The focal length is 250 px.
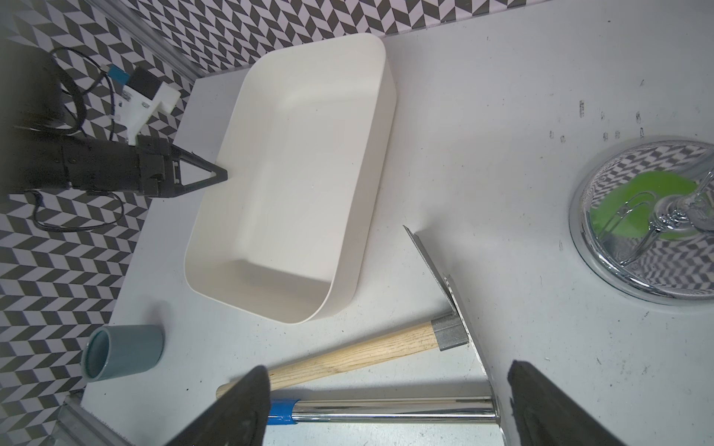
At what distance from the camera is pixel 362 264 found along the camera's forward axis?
13.15 inches

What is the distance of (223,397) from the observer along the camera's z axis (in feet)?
0.237

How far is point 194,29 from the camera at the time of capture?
20.95 inches

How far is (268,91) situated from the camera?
45.2 cm

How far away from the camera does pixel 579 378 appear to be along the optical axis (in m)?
0.230

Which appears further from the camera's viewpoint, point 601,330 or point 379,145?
point 379,145

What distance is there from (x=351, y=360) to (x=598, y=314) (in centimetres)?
25.4

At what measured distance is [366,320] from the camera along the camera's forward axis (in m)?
0.313

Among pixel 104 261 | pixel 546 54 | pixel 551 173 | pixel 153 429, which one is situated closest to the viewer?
pixel 551 173

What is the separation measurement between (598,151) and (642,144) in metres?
0.036

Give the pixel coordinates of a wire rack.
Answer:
(617, 270)

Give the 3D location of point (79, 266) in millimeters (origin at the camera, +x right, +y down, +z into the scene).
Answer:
(-579, 74, 508)

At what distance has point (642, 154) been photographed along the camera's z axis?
248mm

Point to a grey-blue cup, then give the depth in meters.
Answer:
(124, 351), 0.389 meters

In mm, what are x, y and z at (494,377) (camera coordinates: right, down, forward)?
(132, 141, 253)

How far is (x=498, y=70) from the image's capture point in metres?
0.342

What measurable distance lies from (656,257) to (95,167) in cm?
58.2

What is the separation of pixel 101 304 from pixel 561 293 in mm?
828

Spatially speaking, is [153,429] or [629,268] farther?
[153,429]
